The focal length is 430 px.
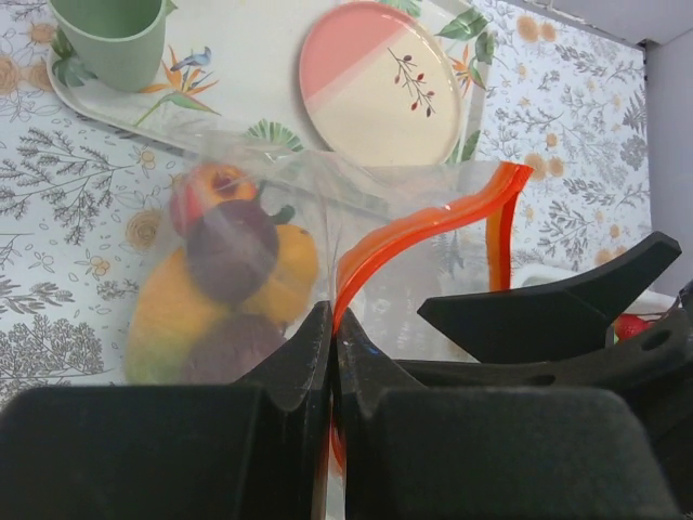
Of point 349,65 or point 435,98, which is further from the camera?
point 435,98

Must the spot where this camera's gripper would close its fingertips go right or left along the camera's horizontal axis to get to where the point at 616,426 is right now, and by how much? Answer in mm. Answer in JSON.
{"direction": "right", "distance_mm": 22}

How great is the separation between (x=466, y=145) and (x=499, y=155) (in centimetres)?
6.2

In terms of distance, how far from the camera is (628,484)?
1.12 inches

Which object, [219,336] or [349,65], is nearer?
[219,336]

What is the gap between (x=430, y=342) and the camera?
0.48 metres

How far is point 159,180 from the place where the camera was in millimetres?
400

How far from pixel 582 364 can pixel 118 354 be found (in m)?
0.37

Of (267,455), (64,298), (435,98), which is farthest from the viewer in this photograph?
(435,98)

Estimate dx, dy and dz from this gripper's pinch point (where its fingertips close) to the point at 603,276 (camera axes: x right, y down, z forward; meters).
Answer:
(0.122, -0.012, 0.041)

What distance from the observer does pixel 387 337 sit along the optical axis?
449 millimetres

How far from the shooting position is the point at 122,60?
0.32m

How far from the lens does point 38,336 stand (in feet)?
1.16

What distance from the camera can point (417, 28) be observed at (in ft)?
1.66

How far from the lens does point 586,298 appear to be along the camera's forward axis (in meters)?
0.20

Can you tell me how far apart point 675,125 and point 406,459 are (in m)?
0.88

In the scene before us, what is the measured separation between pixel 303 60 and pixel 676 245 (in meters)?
0.38

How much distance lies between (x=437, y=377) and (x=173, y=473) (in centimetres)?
13.2

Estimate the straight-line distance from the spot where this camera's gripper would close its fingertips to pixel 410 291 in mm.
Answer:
324

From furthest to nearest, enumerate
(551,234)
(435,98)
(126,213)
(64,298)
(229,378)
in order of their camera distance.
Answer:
(551,234) > (435,98) > (126,213) > (64,298) > (229,378)

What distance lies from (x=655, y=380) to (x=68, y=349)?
405mm

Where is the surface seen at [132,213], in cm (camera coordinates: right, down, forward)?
(-18.9, -4.6, 38.8)

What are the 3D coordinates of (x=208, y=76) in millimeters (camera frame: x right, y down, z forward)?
(-128, -185, 417)

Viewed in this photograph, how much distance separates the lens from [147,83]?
393 millimetres

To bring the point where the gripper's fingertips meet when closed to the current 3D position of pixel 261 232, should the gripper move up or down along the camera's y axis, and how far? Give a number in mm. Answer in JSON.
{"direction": "up", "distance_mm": 42}

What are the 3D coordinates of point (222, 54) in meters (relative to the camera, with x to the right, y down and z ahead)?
(-0.116, -0.210, 0.424)

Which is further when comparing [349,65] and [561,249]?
[561,249]
